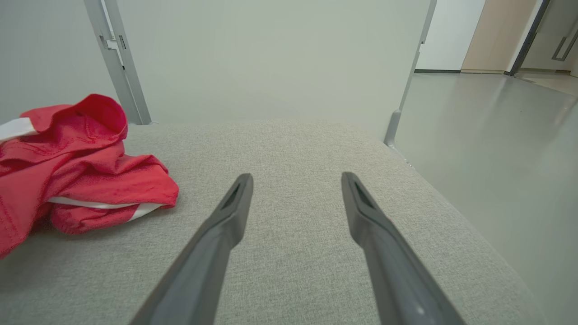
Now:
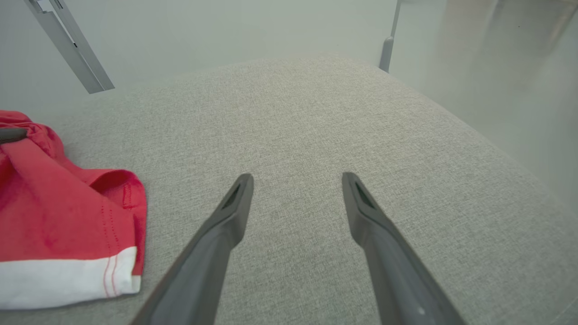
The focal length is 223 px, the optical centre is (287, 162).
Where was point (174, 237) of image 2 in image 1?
hidden
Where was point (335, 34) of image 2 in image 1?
[349, 104]
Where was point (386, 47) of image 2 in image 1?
[393, 119]
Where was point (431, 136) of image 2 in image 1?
[416, 216]
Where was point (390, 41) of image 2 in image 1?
[397, 114]
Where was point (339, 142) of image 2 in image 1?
[339, 210]
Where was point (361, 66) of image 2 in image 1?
[366, 142]
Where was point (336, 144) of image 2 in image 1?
[336, 211]
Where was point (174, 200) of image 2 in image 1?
hidden
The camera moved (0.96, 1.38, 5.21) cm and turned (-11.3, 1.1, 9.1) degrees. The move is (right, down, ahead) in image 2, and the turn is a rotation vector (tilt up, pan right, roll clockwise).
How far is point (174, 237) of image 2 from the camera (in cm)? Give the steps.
Same point in image 1: hidden, so can't triangulate
Depth: about 15.8 cm
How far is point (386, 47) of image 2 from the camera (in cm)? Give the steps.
Same point in image 1: (393, 119)
Lens distortion: small
Without the rotation = (393, 119) rotated by (11.3, -1.1, -9.1) degrees = (383, 54)
Parallax in y = 54 - 47 = 7 px, too small to triangulate
Depth: about 86.1 cm
